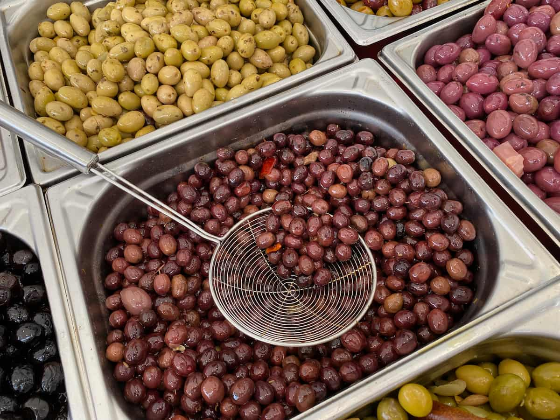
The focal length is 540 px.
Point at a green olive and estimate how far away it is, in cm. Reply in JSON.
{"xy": [506, 392], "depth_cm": 33.7}
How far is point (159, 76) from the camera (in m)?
0.495
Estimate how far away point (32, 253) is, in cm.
40.1
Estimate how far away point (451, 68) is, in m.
0.485
